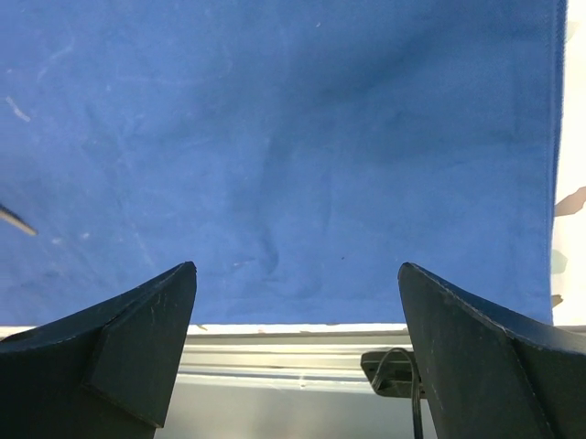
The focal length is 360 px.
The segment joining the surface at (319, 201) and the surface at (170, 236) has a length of 13 cm.
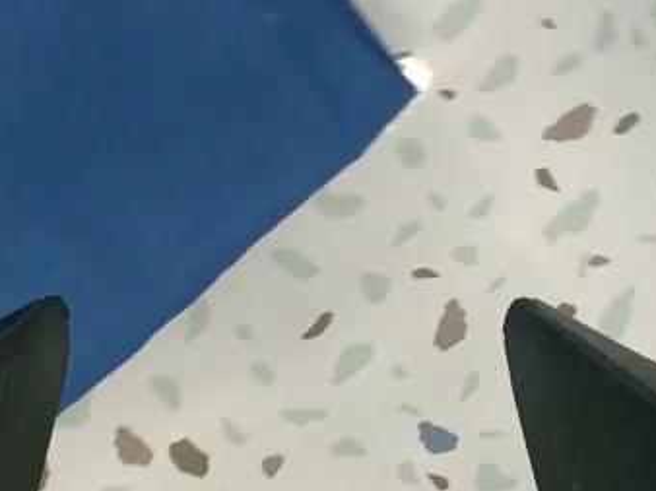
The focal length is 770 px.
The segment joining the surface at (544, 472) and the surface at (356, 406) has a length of 18 cm.
